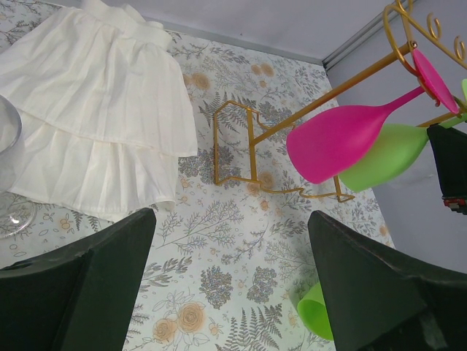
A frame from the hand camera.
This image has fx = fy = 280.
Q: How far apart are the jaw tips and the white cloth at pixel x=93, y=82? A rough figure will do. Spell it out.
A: thirty-five centimetres
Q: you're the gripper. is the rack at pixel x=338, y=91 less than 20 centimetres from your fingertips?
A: nope
